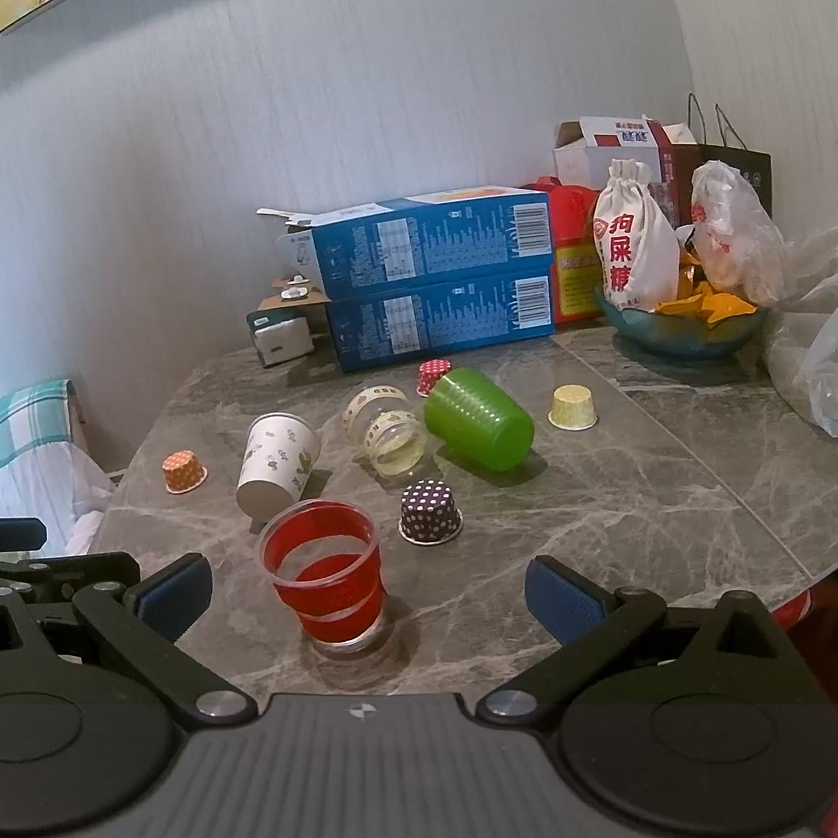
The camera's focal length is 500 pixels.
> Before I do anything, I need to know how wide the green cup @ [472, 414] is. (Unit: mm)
My estimate is 64 millimetres.
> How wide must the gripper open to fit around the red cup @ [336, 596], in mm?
Around 64 millimetres, I'd say.
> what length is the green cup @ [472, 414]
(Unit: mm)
My estimate is 99 millimetres.
